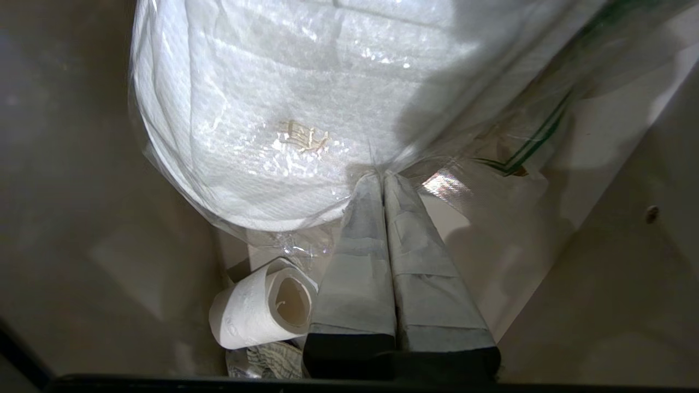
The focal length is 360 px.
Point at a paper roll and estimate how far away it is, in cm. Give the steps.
Position in the image: (260, 309)
Edges: (245, 278), (281, 340)
Apparent size = √((281 − 245)² + (340 − 278)²) = 72 px
Physical size ≈ 6.3 cm
Distance from the camera = focal length × physical size ÷ apparent size = 360 × 6.3 ÷ 72 = 31.5 cm
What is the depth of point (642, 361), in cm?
14.3
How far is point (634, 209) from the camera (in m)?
0.167
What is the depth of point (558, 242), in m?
0.219
